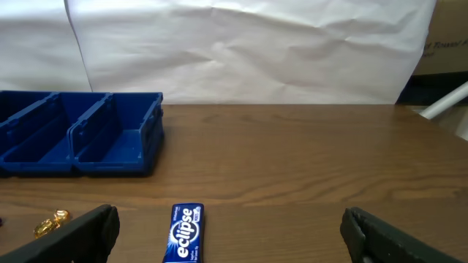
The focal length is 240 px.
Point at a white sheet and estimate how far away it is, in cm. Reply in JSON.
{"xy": [241, 51], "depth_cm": 55.2}
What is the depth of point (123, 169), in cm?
34.8
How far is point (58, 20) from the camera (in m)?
0.490
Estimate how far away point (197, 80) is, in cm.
58.0
